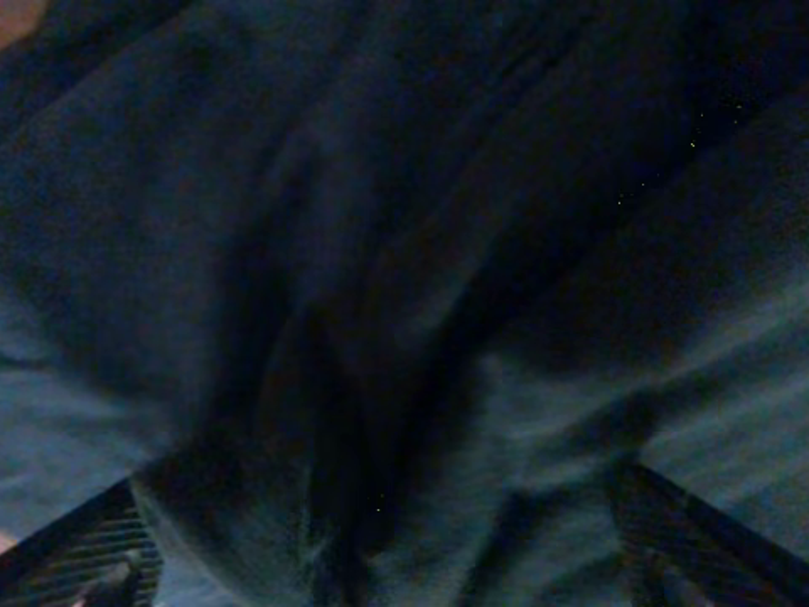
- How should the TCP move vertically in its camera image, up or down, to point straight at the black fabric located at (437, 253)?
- Up
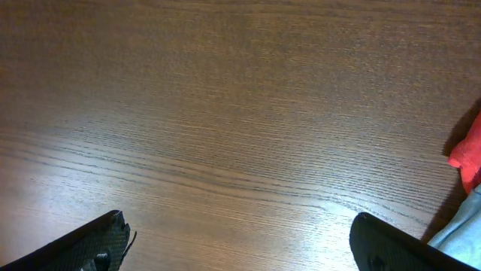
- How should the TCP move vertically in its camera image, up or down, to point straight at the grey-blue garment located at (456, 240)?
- Down
